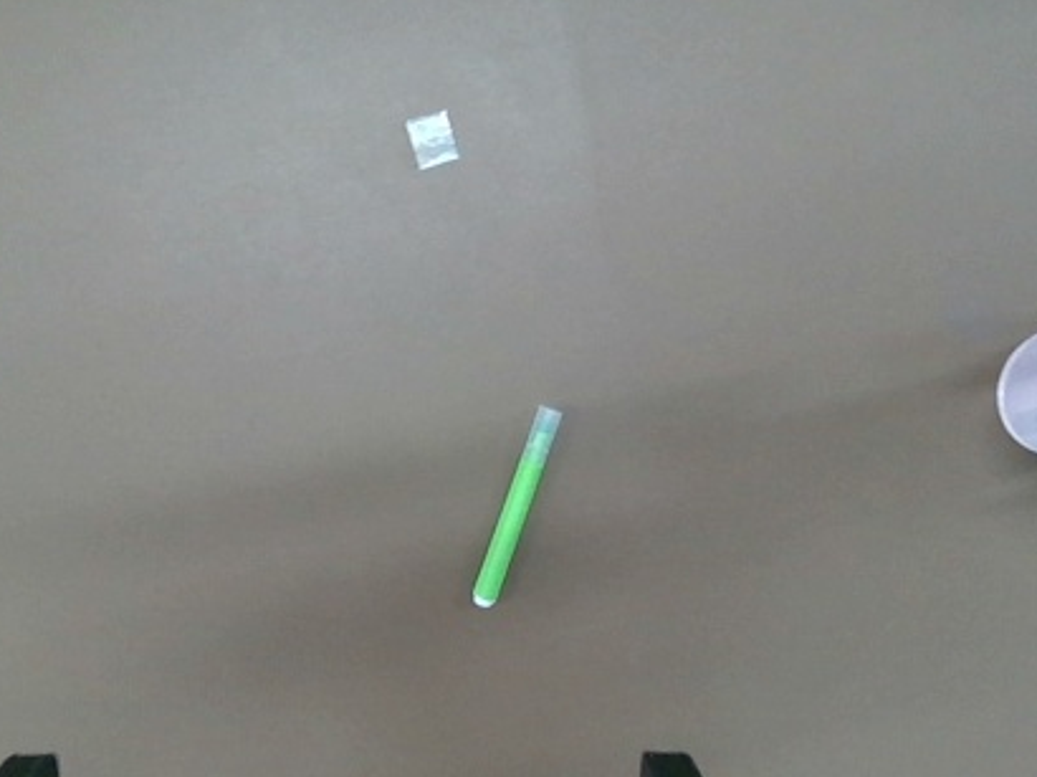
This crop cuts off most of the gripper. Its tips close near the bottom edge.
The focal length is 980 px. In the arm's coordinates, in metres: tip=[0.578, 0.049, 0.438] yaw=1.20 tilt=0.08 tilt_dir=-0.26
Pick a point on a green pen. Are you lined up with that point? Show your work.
Green pen: pixel (522, 492)
Where the gripper would land: (392, 384)
Error right in the picture: about 0.079 m
Error up in the picture: about -0.067 m
Picture right, in the arm's axes = (cos(yaw), sin(yaw)) = (cos(1.20), sin(1.20)) = (0.362, 0.932)
Picture up, in the arm's axes = (-sin(yaw), cos(yaw)) = (-0.932, 0.362)
Move = error right * picture right + error up * picture up = 0.079 * (0.362, 0.932) + (-0.067) * (-0.932, 0.362) = (0.091, 0.049) m
Goal = tip + move = (0.578, 0.049) + (0.091, 0.049) = (0.669, 0.098) m
Distance to move = sqrt(0.091^2 + 0.049^2) = 0.103 m
Lined up (within 0.02 m)? 0.103 >= 0.02, so no
